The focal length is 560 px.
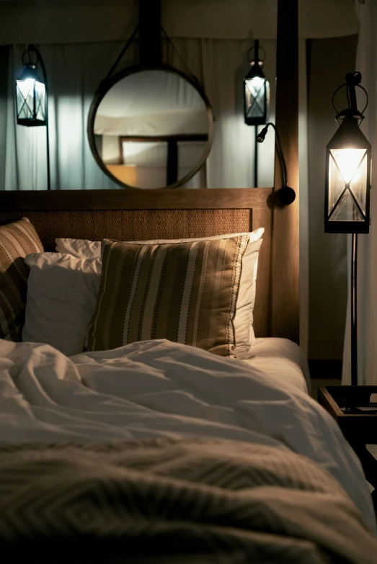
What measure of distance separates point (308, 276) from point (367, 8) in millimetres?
1361

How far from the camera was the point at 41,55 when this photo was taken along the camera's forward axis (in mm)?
3227

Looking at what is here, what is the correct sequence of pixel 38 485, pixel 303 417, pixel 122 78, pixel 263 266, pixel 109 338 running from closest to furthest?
1. pixel 38 485
2. pixel 303 417
3. pixel 109 338
4. pixel 263 266
5. pixel 122 78

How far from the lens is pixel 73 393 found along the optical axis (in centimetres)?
124

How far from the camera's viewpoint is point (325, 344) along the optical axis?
125 inches

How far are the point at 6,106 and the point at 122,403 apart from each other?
261cm

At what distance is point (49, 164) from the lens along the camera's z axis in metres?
3.21

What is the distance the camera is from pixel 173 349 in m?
1.44

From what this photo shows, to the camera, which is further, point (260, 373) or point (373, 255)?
point (373, 255)

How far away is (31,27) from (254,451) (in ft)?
9.79

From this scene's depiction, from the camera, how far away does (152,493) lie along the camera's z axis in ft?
2.39

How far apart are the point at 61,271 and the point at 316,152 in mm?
1764

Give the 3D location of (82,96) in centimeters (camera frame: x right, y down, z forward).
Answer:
(-60, -106, 321)

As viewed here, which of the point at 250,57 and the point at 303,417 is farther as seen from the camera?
the point at 250,57

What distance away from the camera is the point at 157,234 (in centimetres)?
231

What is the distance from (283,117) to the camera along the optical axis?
2221 mm

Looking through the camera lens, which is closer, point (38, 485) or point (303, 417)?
point (38, 485)

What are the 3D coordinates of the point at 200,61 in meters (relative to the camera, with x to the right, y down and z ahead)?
(0.06, -1.22, 3.13)

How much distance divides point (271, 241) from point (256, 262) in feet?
0.71

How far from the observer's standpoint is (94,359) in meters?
1.61

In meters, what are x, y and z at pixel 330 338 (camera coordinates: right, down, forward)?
(0.80, 0.32, 3.19)

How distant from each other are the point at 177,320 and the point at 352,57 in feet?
6.98

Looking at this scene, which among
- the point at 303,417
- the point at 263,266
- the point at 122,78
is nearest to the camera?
the point at 303,417
